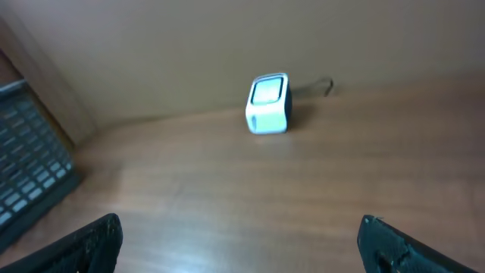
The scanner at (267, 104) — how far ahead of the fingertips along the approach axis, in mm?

Approximately 437 mm.

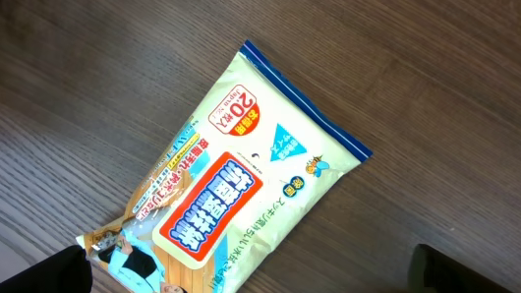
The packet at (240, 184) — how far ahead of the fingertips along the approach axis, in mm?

Approximately 147 mm.

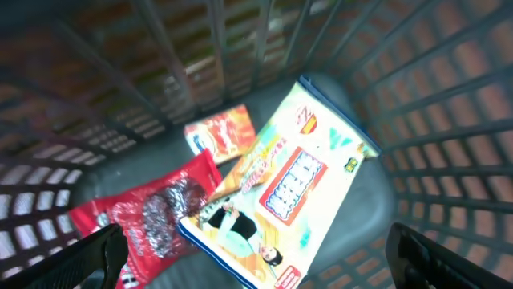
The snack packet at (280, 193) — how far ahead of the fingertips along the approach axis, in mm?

Approximately 160 mm.

